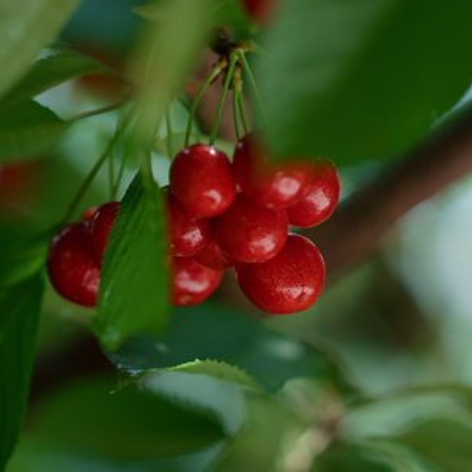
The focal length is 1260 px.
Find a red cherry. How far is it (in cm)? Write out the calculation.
Position in the image: (285, 277)
Endpoints: (246, 295), (323, 261)
Apparent span = sqrt((323 - 246)^2 + (295 - 261)^2) = 84 px
Actual span: about 1.9 cm
Distance = focal length * actual span / apparent span = 1260 * 1.9 / 84 = 28.5 cm
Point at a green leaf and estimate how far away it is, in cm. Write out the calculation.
Position in the image: (222, 345)
Endpoints: (110, 354), (321, 359)
Apparent span = sqrt((321 - 110)^2 + (359 - 354)^2) = 211 px
Actual span: about 5.9 cm
Distance = focal length * actual span / apparent span = 1260 * 5.9 / 211 = 35.2 cm
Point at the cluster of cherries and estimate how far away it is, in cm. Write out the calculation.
Position in the image: (221, 230)
Endpoints: (47, 261), (334, 205)
Apparent span = sqrt((334 - 47)^2 + (261 - 205)^2) = 292 px
Actual span: about 6.2 cm
Distance = focal length * actual span / apparent span = 1260 * 6.2 / 292 = 26.8 cm
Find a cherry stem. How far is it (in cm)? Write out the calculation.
Position in the image: (99, 162)
Endpoints: (65, 222), (132, 107)
Apparent span = sqrt((132 - 65)^2 + (222 - 107)^2) = 133 px
Actual span: about 3.1 cm
Distance = focal length * actual span / apparent span = 1260 * 3.1 / 133 = 29.4 cm
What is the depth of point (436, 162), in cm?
41.6
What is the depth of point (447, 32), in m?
0.214
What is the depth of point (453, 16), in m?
0.215
